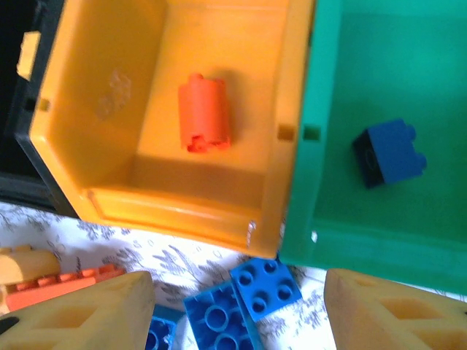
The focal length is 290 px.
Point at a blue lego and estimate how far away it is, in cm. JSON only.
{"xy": [388, 160], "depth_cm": 14.4}
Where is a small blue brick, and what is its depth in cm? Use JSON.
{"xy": [266, 284], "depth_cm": 16.2}
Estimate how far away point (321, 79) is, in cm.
11.1
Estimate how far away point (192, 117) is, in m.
0.169
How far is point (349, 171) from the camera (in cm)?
17.7
